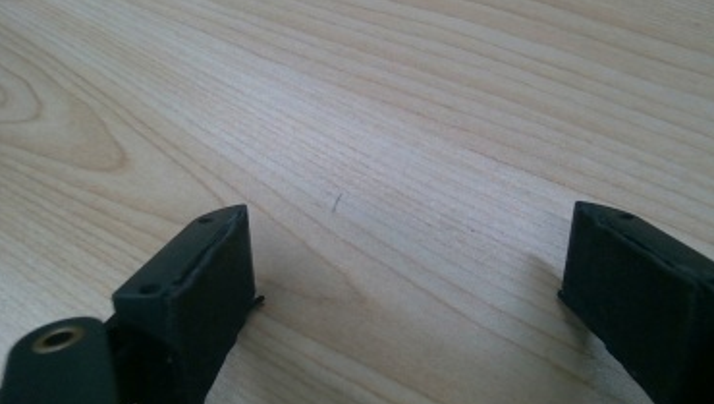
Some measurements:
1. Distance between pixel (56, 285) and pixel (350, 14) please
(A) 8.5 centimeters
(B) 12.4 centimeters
B
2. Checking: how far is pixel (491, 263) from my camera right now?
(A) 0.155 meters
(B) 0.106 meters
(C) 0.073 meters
B
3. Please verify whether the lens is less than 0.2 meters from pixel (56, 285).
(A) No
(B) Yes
B
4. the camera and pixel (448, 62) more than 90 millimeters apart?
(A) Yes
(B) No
A
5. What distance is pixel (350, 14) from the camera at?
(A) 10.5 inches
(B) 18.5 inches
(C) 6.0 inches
C
